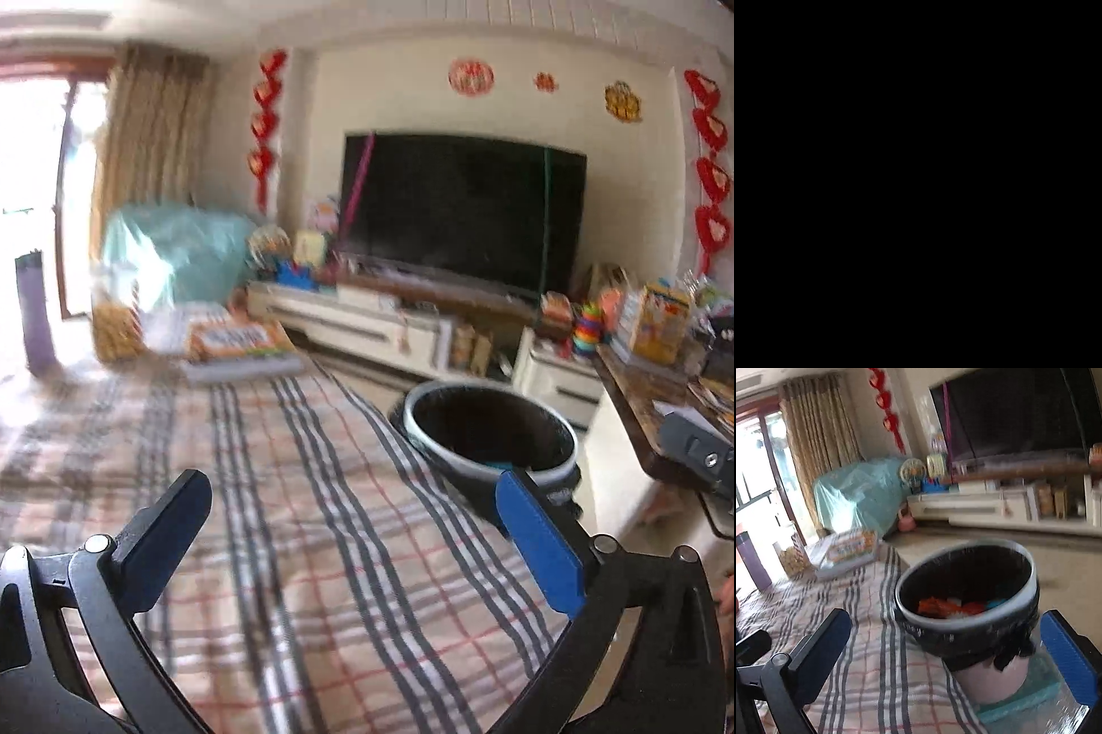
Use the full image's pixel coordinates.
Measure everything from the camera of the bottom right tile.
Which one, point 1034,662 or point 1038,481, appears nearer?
point 1034,662

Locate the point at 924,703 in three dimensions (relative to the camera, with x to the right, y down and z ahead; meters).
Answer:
(0.001, 0.147, 0.186)

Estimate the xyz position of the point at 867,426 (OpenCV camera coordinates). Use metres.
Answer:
(-0.696, -1.581, 2.580)

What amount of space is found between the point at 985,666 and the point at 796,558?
1.961ft

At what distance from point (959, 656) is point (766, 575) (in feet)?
2.265

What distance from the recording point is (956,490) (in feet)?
5.644

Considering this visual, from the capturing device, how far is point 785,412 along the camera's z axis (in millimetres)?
2007

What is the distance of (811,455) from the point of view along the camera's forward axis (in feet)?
7.821

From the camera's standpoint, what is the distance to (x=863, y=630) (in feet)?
1.050

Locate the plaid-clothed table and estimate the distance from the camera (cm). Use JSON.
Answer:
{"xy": [872, 691], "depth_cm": 21.2}

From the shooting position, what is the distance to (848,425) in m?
2.626

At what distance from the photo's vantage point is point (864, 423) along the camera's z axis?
8.499ft

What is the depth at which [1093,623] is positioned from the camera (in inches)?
24.57

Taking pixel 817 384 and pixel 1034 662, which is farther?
pixel 817 384

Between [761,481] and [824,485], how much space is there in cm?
203.7

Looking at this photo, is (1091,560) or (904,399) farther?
(904,399)

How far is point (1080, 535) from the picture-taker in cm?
112.3

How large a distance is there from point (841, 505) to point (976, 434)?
1.378m

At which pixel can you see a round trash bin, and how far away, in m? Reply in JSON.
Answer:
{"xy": [968, 624], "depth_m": 0.229}
